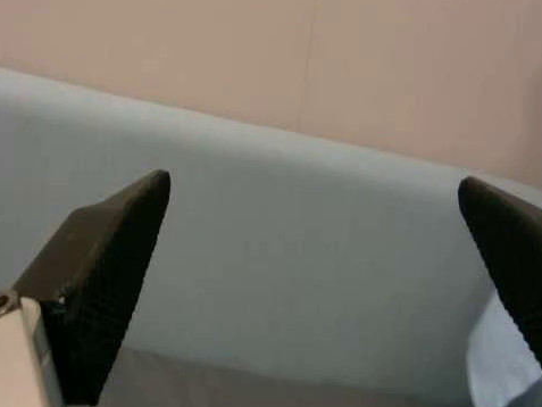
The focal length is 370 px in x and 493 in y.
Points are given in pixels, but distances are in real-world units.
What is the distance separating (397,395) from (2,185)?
883 mm

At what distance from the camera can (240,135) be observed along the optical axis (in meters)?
0.725

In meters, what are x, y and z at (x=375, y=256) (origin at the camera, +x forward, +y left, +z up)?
(0.756, -0.217, -0.082)

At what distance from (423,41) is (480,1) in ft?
0.403

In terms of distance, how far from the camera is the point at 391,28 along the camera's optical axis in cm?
72.0

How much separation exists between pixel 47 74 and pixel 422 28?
2.425ft

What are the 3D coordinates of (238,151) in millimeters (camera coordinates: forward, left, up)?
(729, 64, 77)

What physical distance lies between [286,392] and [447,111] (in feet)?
1.814

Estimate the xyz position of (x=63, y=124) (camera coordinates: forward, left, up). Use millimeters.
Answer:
(716, 400, 114)

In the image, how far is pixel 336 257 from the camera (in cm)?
75.8

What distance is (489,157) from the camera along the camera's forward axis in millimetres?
779

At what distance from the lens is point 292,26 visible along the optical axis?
71.1 cm

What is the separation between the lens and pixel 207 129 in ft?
2.366

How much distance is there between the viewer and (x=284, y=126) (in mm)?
756

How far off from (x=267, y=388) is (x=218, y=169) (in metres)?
0.347

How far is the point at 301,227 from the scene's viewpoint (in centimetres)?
74.8

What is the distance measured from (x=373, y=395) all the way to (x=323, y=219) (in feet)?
1.041

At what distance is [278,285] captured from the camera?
775 millimetres
